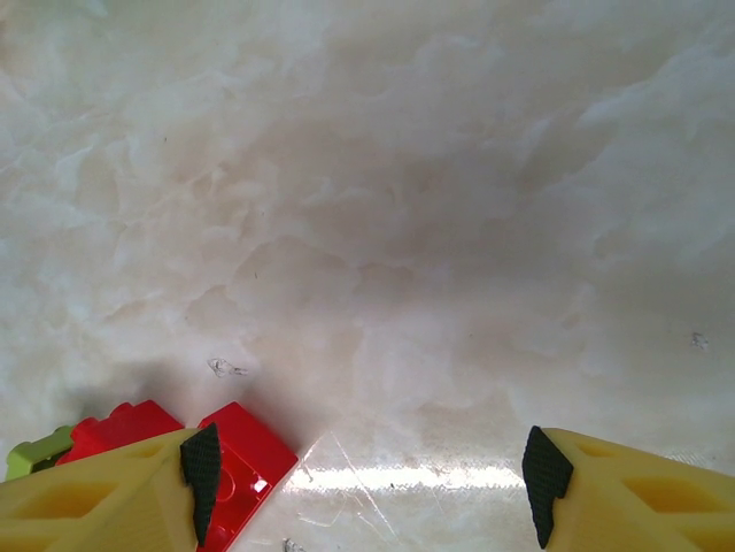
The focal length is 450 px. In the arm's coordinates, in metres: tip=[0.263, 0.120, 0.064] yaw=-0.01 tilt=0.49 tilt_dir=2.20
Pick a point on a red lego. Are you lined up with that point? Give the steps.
Red lego: at (256, 460)
Where the gripper would land: (421, 379)
Error right in the picture ≈ -0.050 m
Error up in the picture ≈ -0.025 m
Picture right, in the arm's axes = (cos(yaw), sin(yaw)) = (cos(-0.01), sin(-0.01)) = (1.000, -0.010)
Picture up, in the arm's axes = (-sin(yaw), cos(yaw)) = (0.010, 1.000)
Move = error right · picture right + error up · picture up = -0.050 · (1.000, -0.010) + (-0.025) · (0.010, 1.000) = (-0.050, -0.025) m
New position = tip + move = (0.263, 0.120) + (-0.050, -0.025) = (0.213, 0.095) m
Distance to move = √((-0.050)² + (-0.025)²) = 0.056 m
Lined up (within 0.02 m)? 0.056 ≥ 0.02, so no
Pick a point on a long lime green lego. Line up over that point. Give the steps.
Long lime green lego: at (39, 454)
Where the gripper would land: (421, 379)
Error right in the picture ≈ -0.133 m
Error up in the picture ≈ -0.031 m
Picture right, in the arm's axes = (cos(yaw), sin(yaw)) = (cos(-0.01), sin(-0.01)) = (1.000, -0.010)
Picture up, in the arm's axes = (-sin(yaw), cos(yaw)) = (0.010, 1.000)
Move = error right · picture right + error up · picture up = -0.133 · (1.000, -0.010) + (-0.031) · (0.010, 1.000) = (-0.133, -0.030) m
New position = tip + move = (0.263, 0.120) + (-0.133, -0.030) = (0.130, 0.090) m
Distance to move = √((-0.133)² + (-0.030)²) = 0.136 m
Lined up before moving (within 0.02 m)? 0.136 ≥ 0.02, so no
